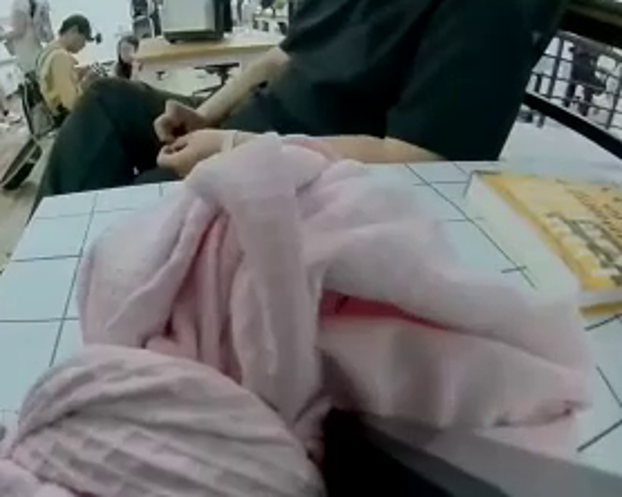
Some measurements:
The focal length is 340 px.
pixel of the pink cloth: (341, 269)
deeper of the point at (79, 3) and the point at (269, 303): the point at (79, 3)
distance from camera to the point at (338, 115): 52.7 centimeters
